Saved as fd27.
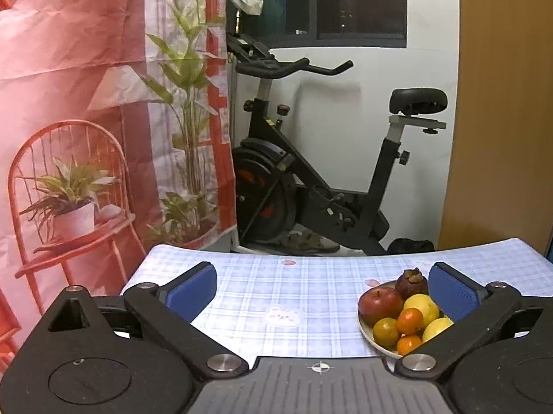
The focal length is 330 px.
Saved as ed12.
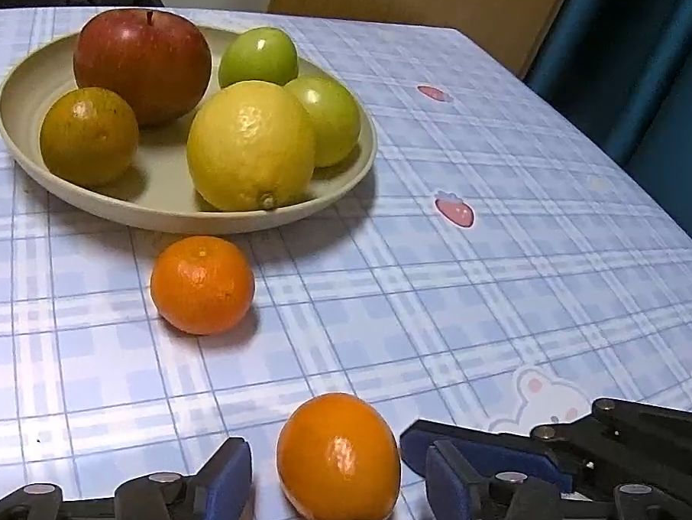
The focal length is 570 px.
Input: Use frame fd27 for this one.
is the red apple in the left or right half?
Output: right
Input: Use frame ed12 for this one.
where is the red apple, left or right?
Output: left
